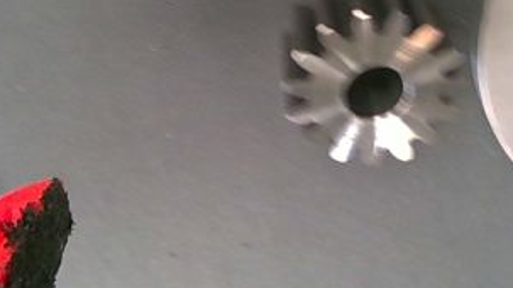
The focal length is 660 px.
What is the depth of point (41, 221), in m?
0.087
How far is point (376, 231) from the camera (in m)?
0.206
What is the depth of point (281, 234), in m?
0.206
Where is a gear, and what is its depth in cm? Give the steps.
Pixel: (371, 72)
Edge pixels: (287, 60), (452, 79)
Apparent span = √((452 - 287)² + (79 - 60)²) = 166 px
Real span ≈ 3.8 cm
Distance = focal length · real span / apparent span = 660 · 3.8 / 166 = 15.1 cm
